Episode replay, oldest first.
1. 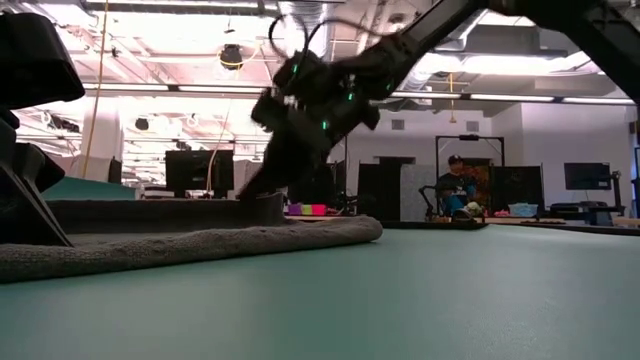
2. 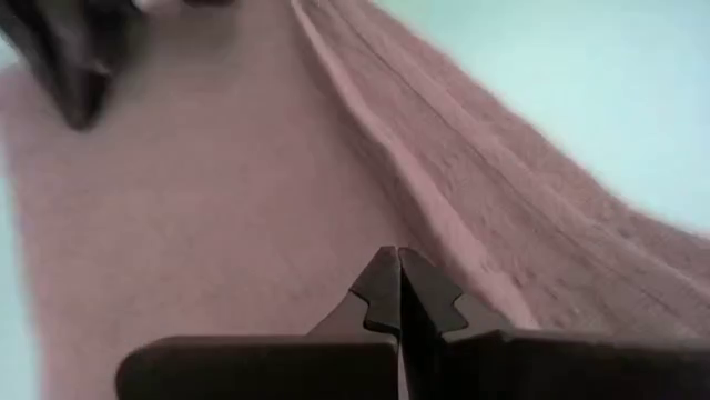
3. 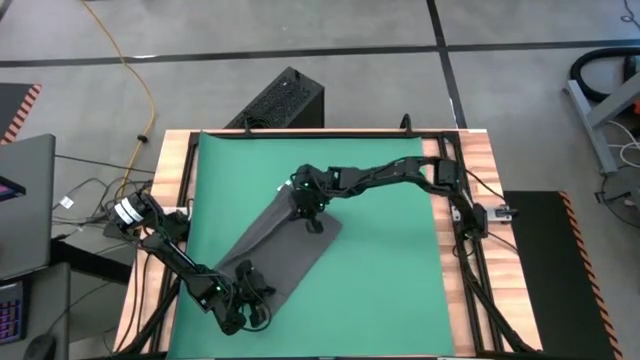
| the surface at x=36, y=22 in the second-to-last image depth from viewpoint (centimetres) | 18.9 |
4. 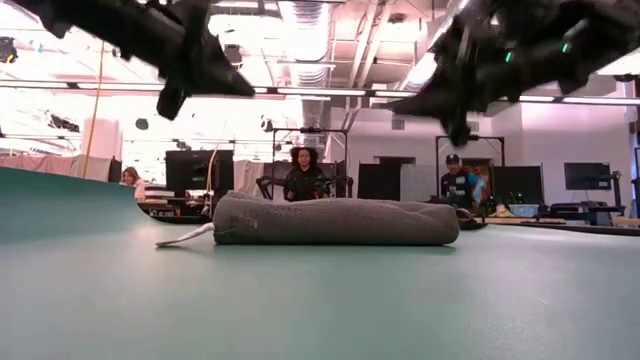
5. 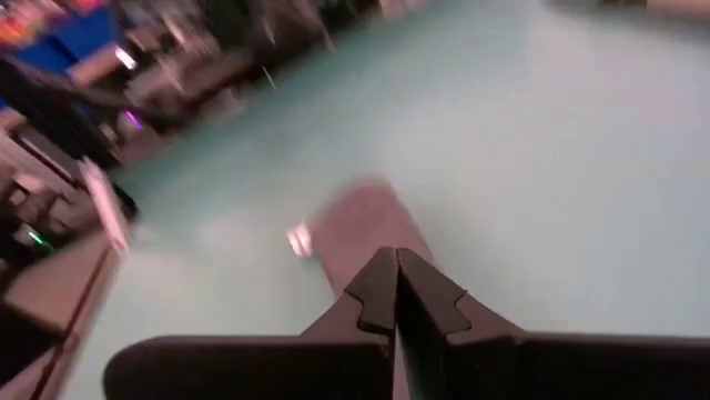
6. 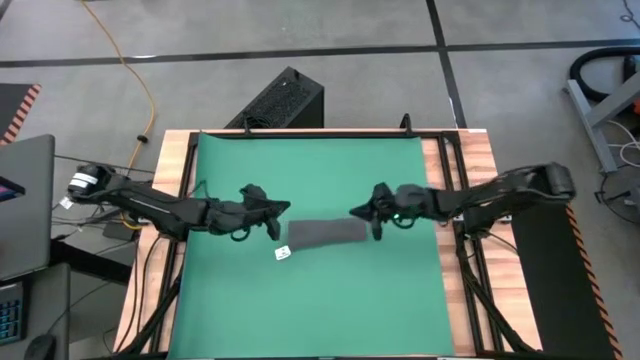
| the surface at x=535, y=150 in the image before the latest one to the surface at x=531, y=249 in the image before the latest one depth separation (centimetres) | 7.4 |
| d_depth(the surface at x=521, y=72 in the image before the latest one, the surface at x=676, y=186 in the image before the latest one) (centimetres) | 20.4 |
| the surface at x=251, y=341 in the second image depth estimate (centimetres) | 3.6 |
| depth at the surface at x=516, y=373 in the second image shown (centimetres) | 3.9 |
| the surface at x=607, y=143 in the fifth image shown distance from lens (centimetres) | 33.6 |
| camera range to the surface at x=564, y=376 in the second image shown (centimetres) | 3.5 |
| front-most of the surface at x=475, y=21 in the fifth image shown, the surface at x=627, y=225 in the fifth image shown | surface at x=627, y=225 in the fifth image shown |
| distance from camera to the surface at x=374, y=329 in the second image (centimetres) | 6.0 |
